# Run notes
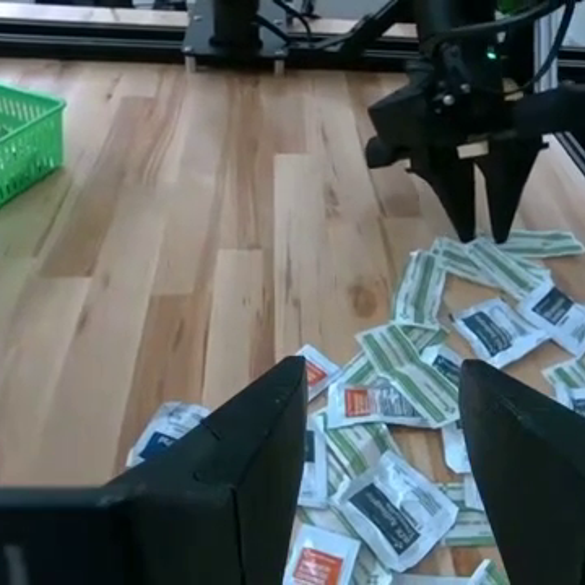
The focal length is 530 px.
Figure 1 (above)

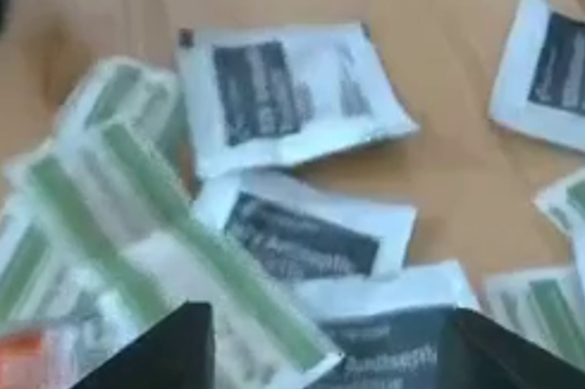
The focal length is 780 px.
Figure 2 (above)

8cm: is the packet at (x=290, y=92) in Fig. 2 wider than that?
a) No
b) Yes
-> a
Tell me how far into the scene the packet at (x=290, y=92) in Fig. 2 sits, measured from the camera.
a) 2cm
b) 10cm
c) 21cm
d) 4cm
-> c
